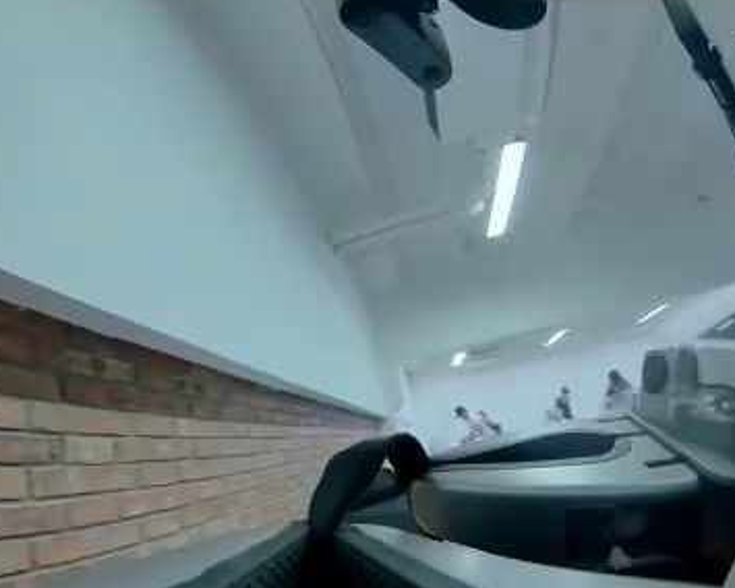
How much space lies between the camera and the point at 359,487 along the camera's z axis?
0.315 feet

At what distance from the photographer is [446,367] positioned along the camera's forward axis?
18.486 feet

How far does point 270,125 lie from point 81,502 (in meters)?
2.061

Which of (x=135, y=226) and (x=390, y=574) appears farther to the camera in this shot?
(x=135, y=226)

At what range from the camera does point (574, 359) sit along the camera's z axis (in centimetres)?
480.9

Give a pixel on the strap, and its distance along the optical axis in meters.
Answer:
(357,479), 0.097 meters

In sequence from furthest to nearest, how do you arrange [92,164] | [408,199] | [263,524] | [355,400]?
[408,199] > [355,400] > [263,524] > [92,164]

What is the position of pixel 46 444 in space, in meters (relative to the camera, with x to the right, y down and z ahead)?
(-0.527, 0.217, 0.316)

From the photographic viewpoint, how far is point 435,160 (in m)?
2.676

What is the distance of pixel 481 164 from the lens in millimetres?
2711

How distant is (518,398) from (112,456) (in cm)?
568.8

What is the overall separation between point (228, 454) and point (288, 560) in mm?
910

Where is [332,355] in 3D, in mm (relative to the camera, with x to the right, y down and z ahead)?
(-195, 340, 1745)

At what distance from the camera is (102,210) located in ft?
1.602

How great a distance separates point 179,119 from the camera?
2.810 ft

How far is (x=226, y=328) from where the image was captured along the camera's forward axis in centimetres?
79.7

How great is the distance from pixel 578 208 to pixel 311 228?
10.690 ft
